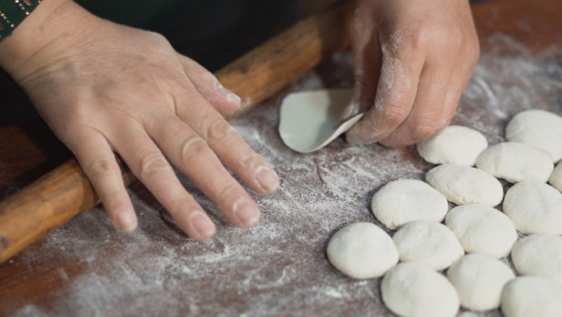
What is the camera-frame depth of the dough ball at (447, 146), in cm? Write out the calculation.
Edges: (416, 143), (487, 147)
Real size parallel to the image plane: about 4.1 cm
Apparent size = sqrt((487 - 416)^2 + (147 - 143)^2) = 71 px
Focal length: about 950 px
Distance = focal length * real size / apparent size = 950 * 4.1 / 71 = 54.9 cm
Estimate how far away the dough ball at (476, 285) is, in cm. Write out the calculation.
Edges: (446, 276), (514, 276)
Real size parallel to the image plane: about 3.4 cm
Apparent size = 514 - 446 = 68 px
Distance = focal length * real size / apparent size = 950 * 3.4 / 68 = 47.5 cm
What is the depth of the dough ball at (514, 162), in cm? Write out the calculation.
Edges: (482, 151), (550, 175)
Real size parallel to the image plane: about 4.1 cm
Apparent size = sqrt((550 - 482)^2 + (175 - 151)^2) = 72 px
Distance = focal length * real size / apparent size = 950 * 4.1 / 72 = 54.1 cm
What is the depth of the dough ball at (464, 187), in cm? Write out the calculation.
Edges: (425, 178), (503, 193)
Real size parallel to the image plane: about 4.4 cm
Apparent size = sqrt((503 - 425)^2 + (193 - 178)^2) = 79 px
Distance = focal length * real size / apparent size = 950 * 4.4 / 79 = 52.9 cm
